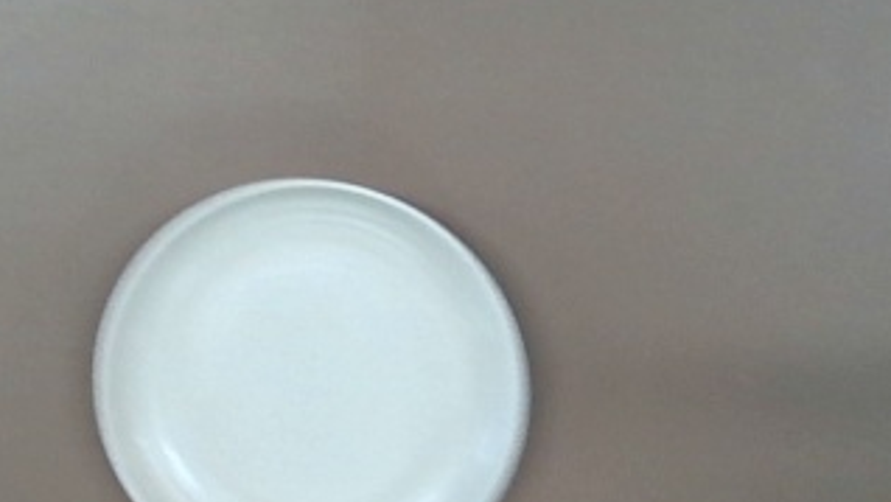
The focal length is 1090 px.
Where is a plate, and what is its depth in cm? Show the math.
Location: (312, 360)
Endpoints: (93, 388), (528, 388)
Apparent span = 528 - 93 = 435 px
Physical span ≈ 20.2 cm
Depth = focal length * physical span / apparent span = 1090 * 20.2 / 435 = 50.6 cm
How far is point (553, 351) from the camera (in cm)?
51.5
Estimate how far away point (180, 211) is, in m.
0.51
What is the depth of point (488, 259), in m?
0.51
